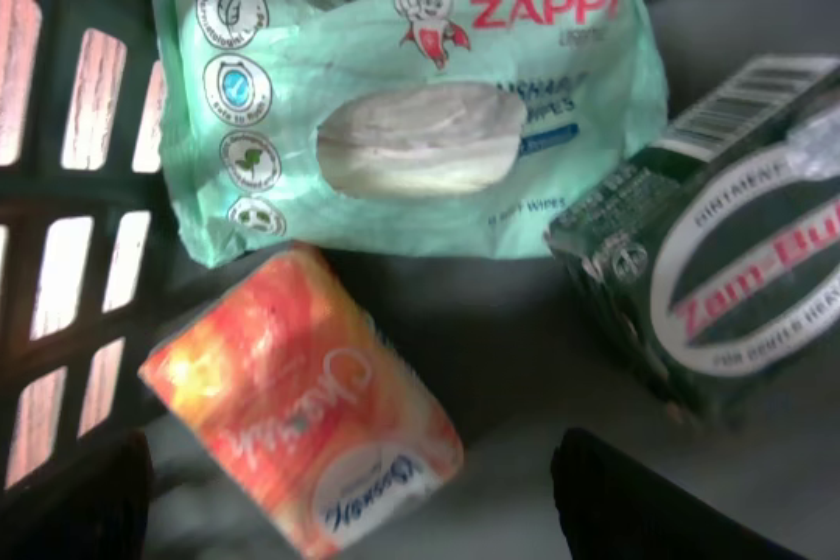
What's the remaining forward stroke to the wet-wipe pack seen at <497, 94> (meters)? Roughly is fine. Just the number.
0.04

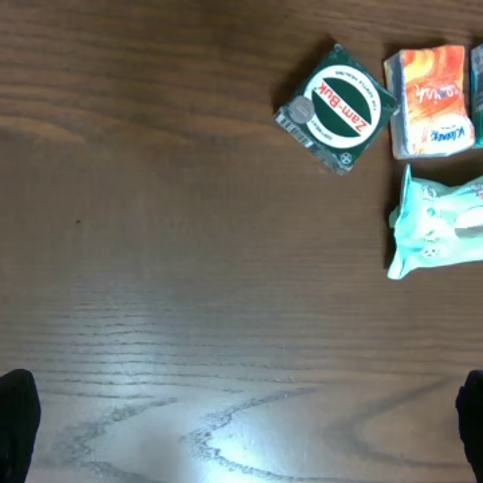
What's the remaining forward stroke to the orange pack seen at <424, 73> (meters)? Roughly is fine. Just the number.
0.25

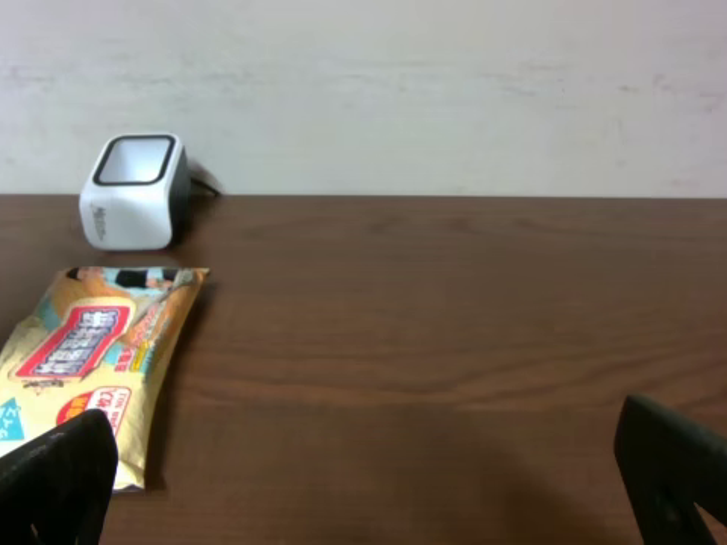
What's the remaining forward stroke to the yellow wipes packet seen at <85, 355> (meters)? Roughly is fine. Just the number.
0.18

